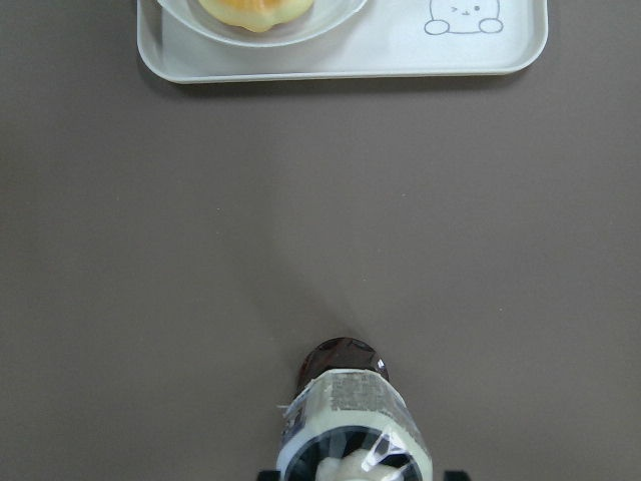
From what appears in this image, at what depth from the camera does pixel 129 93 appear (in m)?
0.358

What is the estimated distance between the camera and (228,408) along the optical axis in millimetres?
344

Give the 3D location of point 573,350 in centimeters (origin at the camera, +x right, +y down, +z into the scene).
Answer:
(18.6, 8.2, 34.1)

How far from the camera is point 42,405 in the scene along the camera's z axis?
347mm

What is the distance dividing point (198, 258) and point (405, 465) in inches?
9.07

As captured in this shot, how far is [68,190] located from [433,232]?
0.280 m

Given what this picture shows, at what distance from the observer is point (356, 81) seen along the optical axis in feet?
1.165

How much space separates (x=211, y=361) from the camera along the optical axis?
346 millimetres

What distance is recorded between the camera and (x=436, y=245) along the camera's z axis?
347 millimetres

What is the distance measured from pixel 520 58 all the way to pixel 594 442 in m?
0.290

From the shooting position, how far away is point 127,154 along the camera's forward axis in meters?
0.355

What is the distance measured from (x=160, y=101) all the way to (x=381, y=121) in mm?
170

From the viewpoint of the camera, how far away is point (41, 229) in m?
0.354

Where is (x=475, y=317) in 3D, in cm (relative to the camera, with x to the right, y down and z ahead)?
(11.4, 5.8, 34.4)

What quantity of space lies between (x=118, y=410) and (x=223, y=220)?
0.530ft

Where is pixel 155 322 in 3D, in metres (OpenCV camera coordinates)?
(-0.125, 0.063, 0.348)

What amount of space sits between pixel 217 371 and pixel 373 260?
0.468 feet

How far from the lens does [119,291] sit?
350mm
